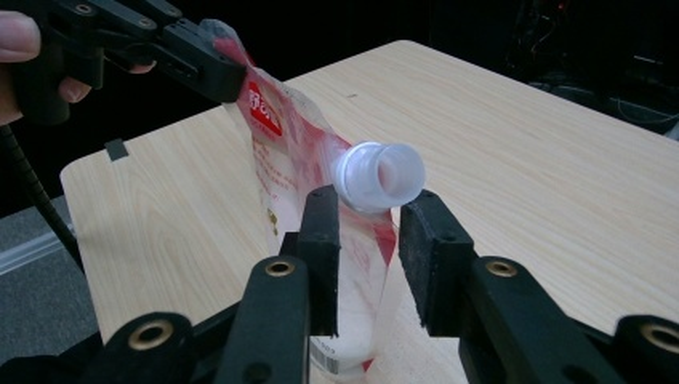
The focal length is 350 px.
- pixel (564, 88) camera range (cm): 161.2
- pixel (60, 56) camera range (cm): 19.6
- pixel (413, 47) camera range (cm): 62.7
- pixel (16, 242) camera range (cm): 110.7
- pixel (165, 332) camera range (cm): 5.7
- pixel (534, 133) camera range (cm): 42.8
